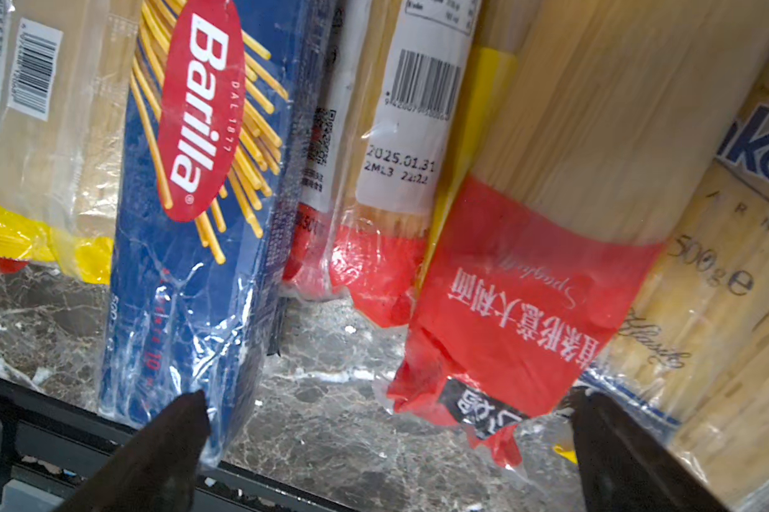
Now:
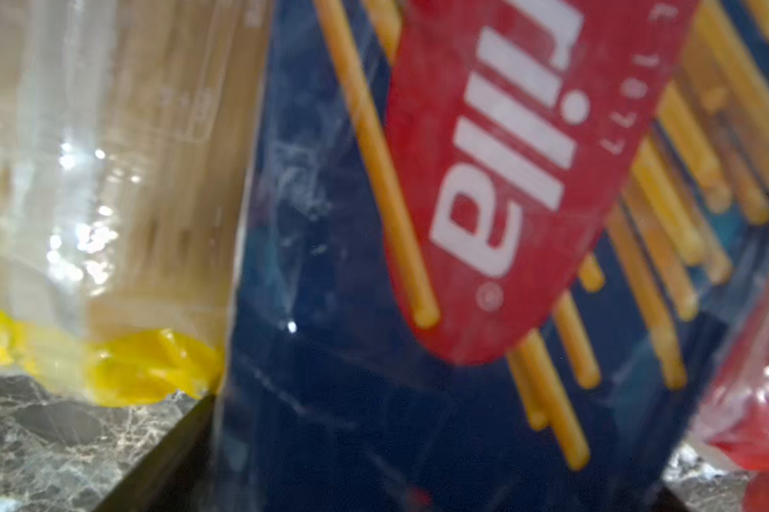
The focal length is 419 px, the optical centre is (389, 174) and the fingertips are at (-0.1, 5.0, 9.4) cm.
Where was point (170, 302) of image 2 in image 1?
[109, 221]
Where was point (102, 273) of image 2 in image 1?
[82, 206]
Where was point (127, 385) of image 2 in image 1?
[94, 265]
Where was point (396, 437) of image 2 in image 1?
[158, 247]
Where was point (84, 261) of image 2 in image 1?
[76, 199]
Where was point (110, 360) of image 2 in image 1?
[85, 247]
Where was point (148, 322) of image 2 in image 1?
[100, 233]
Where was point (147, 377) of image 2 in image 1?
[102, 261]
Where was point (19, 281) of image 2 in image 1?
[52, 208]
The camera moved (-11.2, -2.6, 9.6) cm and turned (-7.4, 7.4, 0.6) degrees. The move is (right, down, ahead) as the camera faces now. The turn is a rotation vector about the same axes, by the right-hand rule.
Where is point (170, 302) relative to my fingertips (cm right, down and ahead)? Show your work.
Same point in image 1: (109, 221)
Lens distortion: small
With the camera's turn undone = (109, 221) rotated by (7.4, -7.4, -0.6) degrees = (26, 172)
Disparity in x = 26 - 170 = -144 px
Pixels from centre = 26 - 389 = -363 px
Depth = (focal length * move right - pixels from centre * move ahead) / disparity = (419 * (-11.2) - (-363) * 9.6) / (-144) = (-4692.8 - (-3484.8)) / (-144) = -1208 / (-144) = 8.4 cm
Right of the camera ~ -4.4 cm
Down from the camera ~ 2.4 cm
From the fingertips = (right, down, depth) - fingertips = (-4.4, 2.4, 8.4) - (-0.1, 5.0, 9.4) = (-4.3, -2.6, -1.0) cm
If I closed now, would that point be between the fingertips? no
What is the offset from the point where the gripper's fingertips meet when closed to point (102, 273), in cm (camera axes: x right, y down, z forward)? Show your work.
Same point in image 1: (82, 206)
Lens distortion: small
With the camera's turn undone = (82, 206) rotated by (7.4, -7.4, -0.6) degrees = (-9, 156)
Disparity in y = 156 - 273 = -117 px
Pixels from centre = 156 - 174 = -18 px
Depth = (focal length * move down - pixels from centre * move ahead) / disparity = (419 * (-2.6) - (-18) * 9.6) / (-117) = (-1089.4 - (-172.8)) / (-117) = -916.6 / (-117) = 7.8 cm
Right of the camera ~ -5.4 cm
Down from the camera ~ 1.7 cm
From the fingertips = (right, down, depth) - fingertips = (-5.4, 1.7, 7.8) - (-0.1, 5.0, 9.4) = (-5.3, -3.3, -1.6) cm
If I closed now, would that point be between the fingertips? no
